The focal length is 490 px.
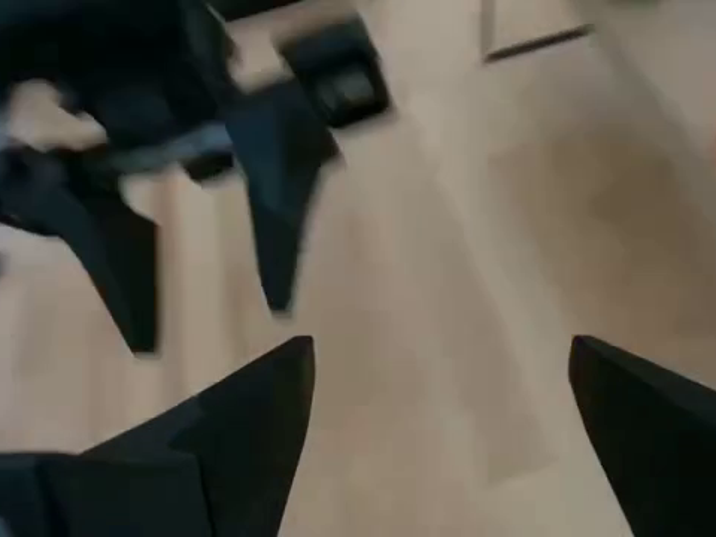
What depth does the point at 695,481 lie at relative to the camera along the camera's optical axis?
0.064m

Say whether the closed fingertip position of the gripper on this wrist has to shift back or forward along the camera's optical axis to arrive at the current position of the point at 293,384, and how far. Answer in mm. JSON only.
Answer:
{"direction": "back", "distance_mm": 19}

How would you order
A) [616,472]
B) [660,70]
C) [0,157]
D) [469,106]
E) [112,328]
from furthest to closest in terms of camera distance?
[469,106] → [112,328] → [660,70] → [0,157] → [616,472]

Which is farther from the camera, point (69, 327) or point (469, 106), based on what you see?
point (469, 106)

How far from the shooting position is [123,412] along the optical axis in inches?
14.41

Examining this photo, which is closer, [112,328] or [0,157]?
[0,157]

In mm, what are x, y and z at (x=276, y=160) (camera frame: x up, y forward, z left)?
(40, 183, 30)

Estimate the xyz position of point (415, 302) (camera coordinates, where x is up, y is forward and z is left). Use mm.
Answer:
(-25, 363, -44)

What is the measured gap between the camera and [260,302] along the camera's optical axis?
38.9 cm

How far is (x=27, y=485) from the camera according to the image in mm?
36

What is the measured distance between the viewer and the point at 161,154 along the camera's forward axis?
216mm

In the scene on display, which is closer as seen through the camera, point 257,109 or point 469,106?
point 257,109

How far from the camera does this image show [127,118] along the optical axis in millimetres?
205

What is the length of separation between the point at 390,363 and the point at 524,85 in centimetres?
29.5

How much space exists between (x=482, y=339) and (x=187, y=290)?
241 millimetres

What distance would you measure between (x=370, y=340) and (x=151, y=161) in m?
0.198

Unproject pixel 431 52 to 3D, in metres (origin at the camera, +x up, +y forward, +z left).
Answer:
(0.222, 0.492, -0.077)

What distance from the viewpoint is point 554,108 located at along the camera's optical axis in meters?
0.428

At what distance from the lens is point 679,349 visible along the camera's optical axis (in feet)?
1.013

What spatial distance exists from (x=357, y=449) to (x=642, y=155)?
32.8 cm

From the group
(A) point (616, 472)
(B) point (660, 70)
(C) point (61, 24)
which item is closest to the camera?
(A) point (616, 472)

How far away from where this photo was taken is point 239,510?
0.069 meters

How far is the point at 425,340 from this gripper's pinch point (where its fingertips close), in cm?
24.4

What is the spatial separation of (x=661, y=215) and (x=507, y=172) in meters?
0.125

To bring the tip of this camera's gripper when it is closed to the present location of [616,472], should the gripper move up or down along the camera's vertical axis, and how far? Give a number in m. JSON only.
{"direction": "down", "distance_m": 0.018}

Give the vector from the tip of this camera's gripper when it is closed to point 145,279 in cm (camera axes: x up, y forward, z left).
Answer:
(1.4, 9.6, 10.6)

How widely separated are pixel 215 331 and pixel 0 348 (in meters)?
0.185
